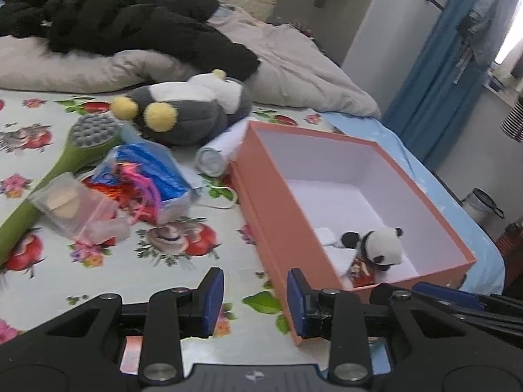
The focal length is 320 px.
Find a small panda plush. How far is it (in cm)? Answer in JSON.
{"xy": [380, 248], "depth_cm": 45.0}
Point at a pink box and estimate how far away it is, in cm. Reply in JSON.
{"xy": [299, 182], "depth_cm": 65.6}
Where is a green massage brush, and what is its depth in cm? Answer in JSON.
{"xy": [92, 135], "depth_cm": 48.7}
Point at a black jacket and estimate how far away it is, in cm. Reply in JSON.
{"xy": [152, 16], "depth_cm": 68.3}
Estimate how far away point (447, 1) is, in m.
1.84
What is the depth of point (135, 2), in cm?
76.0
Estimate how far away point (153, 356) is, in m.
0.06
